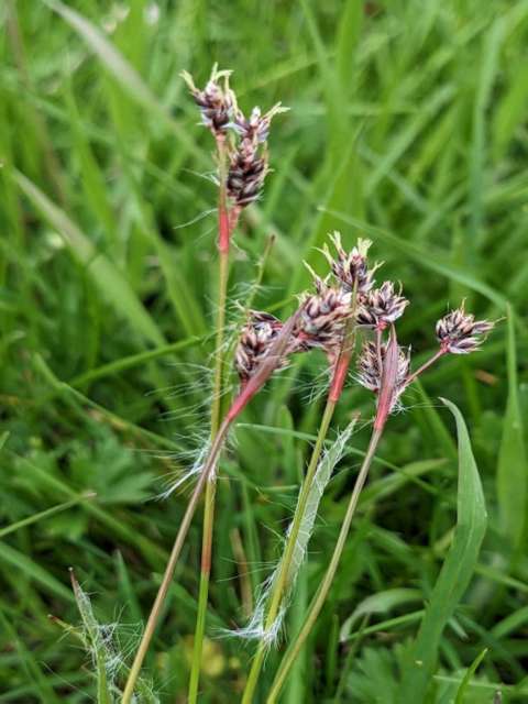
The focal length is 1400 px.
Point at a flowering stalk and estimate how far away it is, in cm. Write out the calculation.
Pixel: (341, 356)
Opposite edges: (249, 703), (354, 248)
Size in pixels = √((354 - 249)² + (703 - 248)²) = 467 px
Actual size ≈ 5.4 cm
Depth = focal length × actual size / size in pixels = 1400 × 5.4 / 467 = 16.2 cm
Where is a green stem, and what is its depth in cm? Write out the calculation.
Pixel: (288, 552)
Opposite edges: (246, 702), (332, 400)
Size in pixels = √((332 - 246)² + (702 - 400)²) = 314 px
Actual size ≈ 3.8 cm
Depth = focal length × actual size / size in pixels = 1400 × 3.8 / 314 = 16.9 cm
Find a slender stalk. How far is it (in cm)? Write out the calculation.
Pixel: (215, 417)
Opposite edges: (193, 703), (223, 140)
Size in pixels = √((223 - 193)² + (703 - 140)²) = 564 px
Actual size ≈ 6.9 cm
Depth = focal length × actual size / size in pixels = 1400 × 6.9 / 564 = 17.1 cm
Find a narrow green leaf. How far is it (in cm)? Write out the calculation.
Pixel: (449, 571)
Opposite edges: (418, 701), (460, 413)
Size in pixels = √((460 - 418)² + (701 - 413)²) = 291 px
Actual size ≈ 3.8 cm
Depth = focal length × actual size / size in pixels = 1400 × 3.8 / 291 = 18.3 cm
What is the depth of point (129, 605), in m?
0.23
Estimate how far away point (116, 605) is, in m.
0.23
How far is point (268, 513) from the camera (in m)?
0.24
